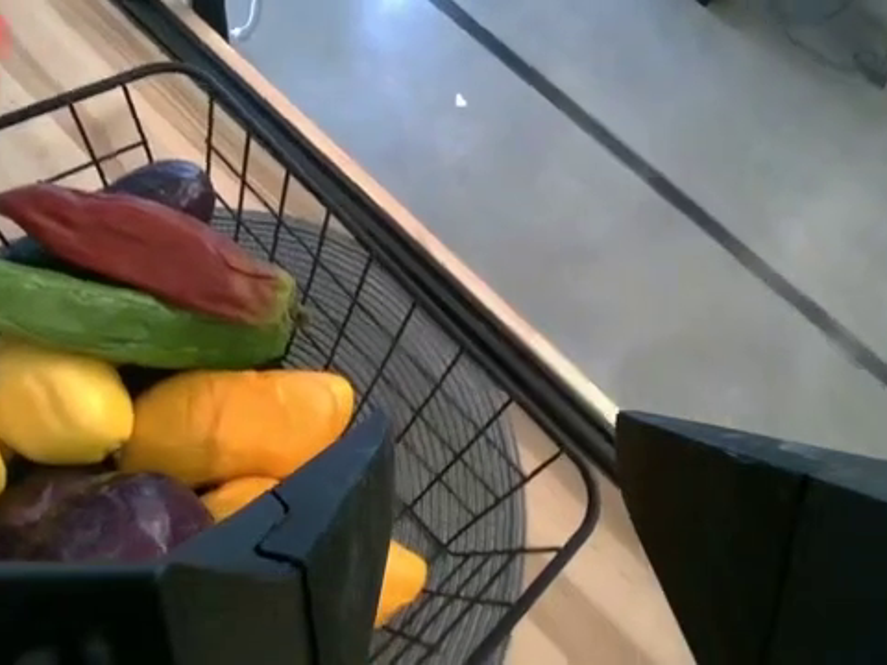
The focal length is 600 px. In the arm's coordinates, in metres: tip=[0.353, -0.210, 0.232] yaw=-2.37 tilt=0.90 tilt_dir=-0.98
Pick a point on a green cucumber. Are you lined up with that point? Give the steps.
Green cucumber: at (93, 314)
Going straight down, the gripper lands at: (376, 592)
Gap right in the image ≈ -0.136 m
Gap up in the image ≈ 0.094 m
Image right, in the arm's axes = (cos(yaw), sin(yaw)) = (cos(-2.37), sin(-2.37)) = (-0.717, -0.697)
Image up, in the arm's axes = (-sin(yaw), cos(yaw)) = (0.697, -0.717)
Move = gap right × image right + gap up × image up = -0.136 × (-0.717, -0.697) + 0.094 × (0.697, -0.717) = (0.163, 0.027) m
Goal = tip + move = (0.353, -0.210) + (0.163, 0.027) = (0.516, -0.183) m
Distance to move = √(0.163² + 0.027²) = 0.165 m
Lined up (within 0.02 m)? 0.165 ≥ 0.02, so no
